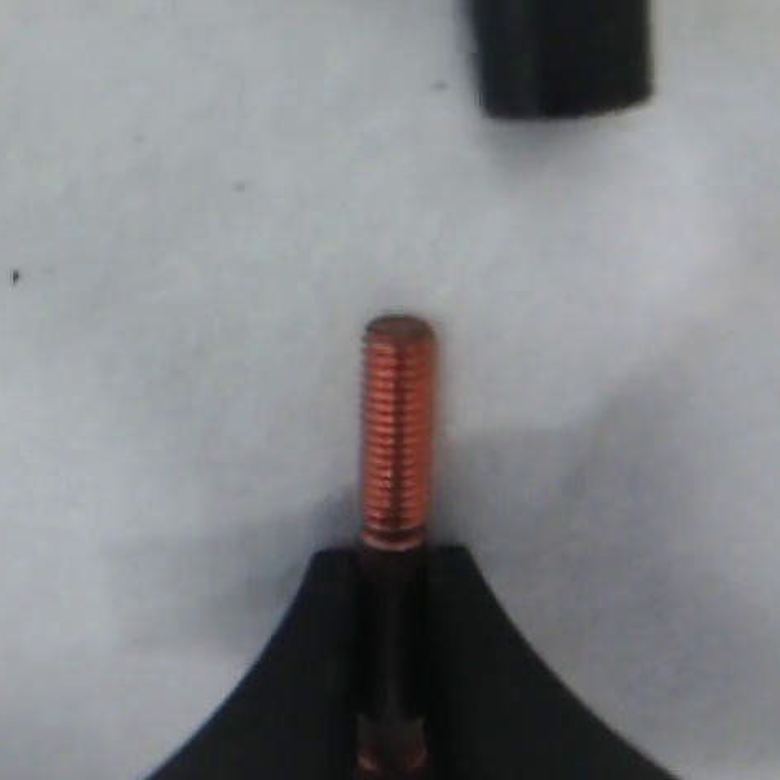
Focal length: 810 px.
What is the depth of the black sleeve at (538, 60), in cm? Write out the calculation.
True size ~ 1.8 cm
Edge pixels: (475, 60), (651, 60)
Size in the image = 651 - 475 = 176 px
Depth = focal length * true size / size in the image = 810 * 1.8 / 176 = 8.3 cm
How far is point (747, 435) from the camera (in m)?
0.114
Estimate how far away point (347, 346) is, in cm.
10.9
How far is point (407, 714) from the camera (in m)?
0.111
